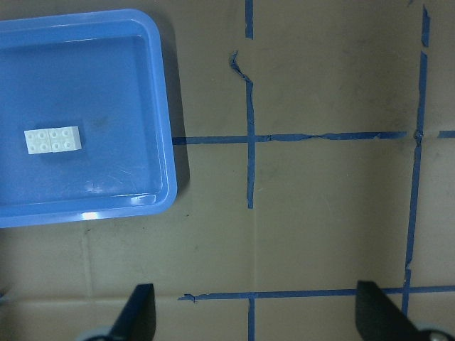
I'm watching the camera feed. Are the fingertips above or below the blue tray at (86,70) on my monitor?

The fingertips appear below the blue tray at (86,70) in the 2D image.

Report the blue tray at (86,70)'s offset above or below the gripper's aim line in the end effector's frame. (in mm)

The gripper should go 167 mm up.

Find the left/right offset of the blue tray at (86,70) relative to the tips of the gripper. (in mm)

From here, 208 mm to the left.

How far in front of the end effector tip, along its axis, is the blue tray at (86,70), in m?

Around 0.305 m to go.

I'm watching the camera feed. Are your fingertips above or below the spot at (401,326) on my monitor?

In the 2D image, the fingertips are above the spot at (401,326).

